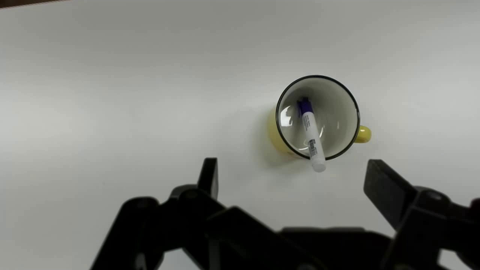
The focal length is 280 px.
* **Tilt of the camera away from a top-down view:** 7 degrees
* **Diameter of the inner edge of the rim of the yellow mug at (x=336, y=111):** 3 inches
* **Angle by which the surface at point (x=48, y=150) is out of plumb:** 90 degrees
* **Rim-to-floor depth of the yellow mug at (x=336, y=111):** 3 inches
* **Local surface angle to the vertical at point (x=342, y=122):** 5 degrees
